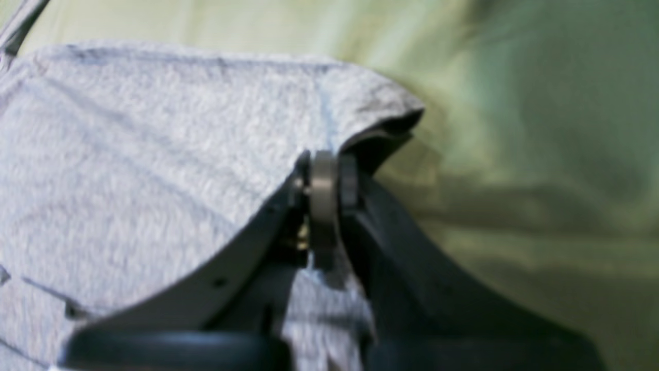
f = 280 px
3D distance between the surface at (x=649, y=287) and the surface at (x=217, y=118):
22.2cm
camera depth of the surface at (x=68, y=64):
22.9cm
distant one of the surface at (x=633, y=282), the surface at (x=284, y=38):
The surface at (x=284, y=38)
